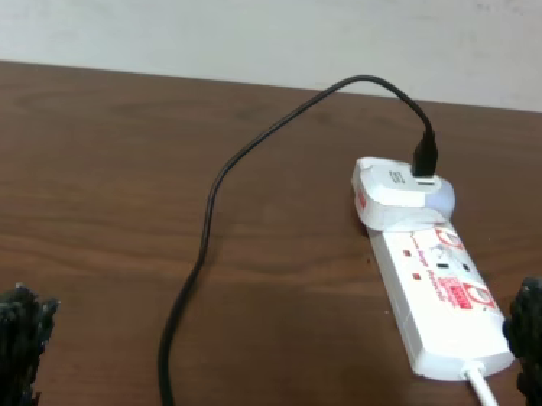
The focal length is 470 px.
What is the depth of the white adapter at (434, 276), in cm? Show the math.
Physical size ~ 15.5 cm
Edge pixels: (395, 162), (471, 382)
Size in pixels = sqrt((471 - 395)**2 + (382 - 162)**2) = 233 px
Distance from the camera = focal length * physical size / size in pixels = 470 * 15.5 / 233 = 31.3 cm
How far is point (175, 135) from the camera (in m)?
0.49
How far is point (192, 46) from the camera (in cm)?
58.8
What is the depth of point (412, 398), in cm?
26.5
